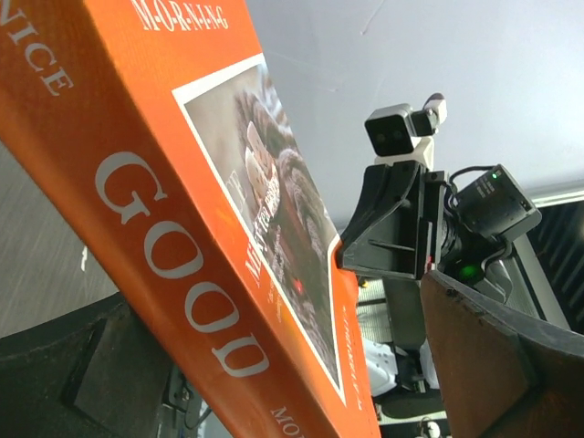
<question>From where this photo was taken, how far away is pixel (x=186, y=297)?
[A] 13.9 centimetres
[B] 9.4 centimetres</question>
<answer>B</answer>
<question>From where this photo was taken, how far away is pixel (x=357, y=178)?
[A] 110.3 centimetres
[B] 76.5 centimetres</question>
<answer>B</answer>
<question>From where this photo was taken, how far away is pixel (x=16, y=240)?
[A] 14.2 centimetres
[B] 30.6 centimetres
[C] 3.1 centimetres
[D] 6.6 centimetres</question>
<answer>B</answer>
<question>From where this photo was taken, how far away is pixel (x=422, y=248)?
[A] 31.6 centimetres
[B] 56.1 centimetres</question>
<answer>A</answer>
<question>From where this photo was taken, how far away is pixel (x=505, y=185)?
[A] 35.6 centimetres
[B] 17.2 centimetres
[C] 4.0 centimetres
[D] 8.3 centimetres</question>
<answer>A</answer>
